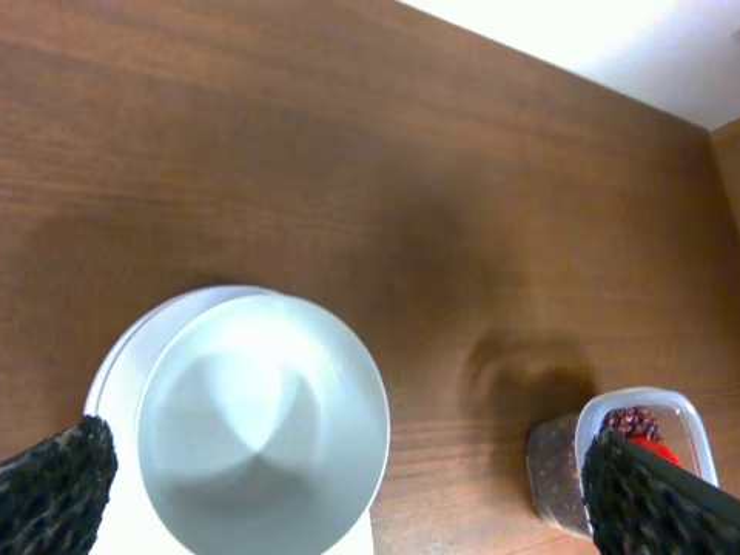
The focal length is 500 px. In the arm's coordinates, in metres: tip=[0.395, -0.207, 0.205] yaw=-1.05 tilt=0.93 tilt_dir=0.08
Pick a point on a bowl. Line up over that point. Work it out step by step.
Bowl: pixel (262, 426)
Going straight down, the gripper lands at: (173, 457)
Error right in the picture ≈ 0.044 m
Error up in the picture ≈ 0.017 m
Picture right, in the arm's axes = (cos(yaw), sin(yaw)) = (cos(-1.05), sin(-1.05)) = (0.498, -0.867)
Picture up, in the arm's axes = (-sin(yaw), cos(yaw)) = (0.867, 0.498)
Move = error right × picture right + error up × picture up = 0.044 × (0.498, -0.867) + 0.017 × (0.867, 0.498) = (0.037, -0.030) m
New position = tip + move = (0.395, -0.207) + (0.037, -0.030) = (0.432, -0.237) m
Length of the move = √(0.037² + (-0.030)²) = 0.048 m
Already lined up (within 0.02 m)? 0.048 ≥ 0.02, so no
